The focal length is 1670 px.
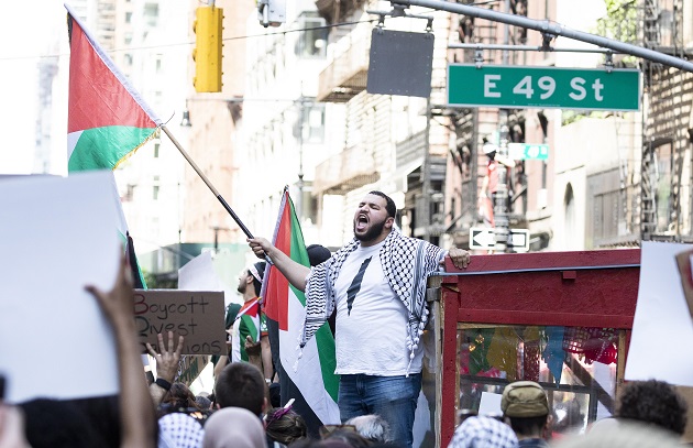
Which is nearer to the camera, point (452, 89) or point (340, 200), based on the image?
point (452, 89)

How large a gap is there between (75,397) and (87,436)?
0.15 meters

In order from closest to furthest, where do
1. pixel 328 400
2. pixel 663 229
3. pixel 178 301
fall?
pixel 178 301 → pixel 328 400 → pixel 663 229

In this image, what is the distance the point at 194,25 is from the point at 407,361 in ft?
36.8

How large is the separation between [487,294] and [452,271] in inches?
9.3

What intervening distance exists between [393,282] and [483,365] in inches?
26.9

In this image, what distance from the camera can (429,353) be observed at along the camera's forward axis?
9.66m

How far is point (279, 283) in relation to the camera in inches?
449

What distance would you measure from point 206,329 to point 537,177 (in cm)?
2765

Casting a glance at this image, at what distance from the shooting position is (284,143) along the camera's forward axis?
62.3m

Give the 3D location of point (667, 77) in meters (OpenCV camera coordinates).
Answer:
(5.38, -2.46, 28.09)

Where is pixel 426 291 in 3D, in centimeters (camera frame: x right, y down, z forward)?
(46, 38, 959)

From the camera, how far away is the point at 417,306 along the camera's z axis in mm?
9453

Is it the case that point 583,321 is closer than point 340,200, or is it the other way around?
point 583,321

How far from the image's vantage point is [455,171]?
136ft

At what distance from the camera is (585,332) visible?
30.2 feet

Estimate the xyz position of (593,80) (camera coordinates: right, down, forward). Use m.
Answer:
(2.47, -1.43, 16.73)

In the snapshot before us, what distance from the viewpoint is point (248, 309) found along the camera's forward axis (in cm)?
1378

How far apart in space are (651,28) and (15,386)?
24.2 meters

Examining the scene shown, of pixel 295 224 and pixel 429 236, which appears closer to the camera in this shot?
pixel 295 224

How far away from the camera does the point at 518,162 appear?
36812mm

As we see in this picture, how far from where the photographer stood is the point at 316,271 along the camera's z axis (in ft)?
32.0

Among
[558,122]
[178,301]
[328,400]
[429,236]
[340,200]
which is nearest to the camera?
[178,301]
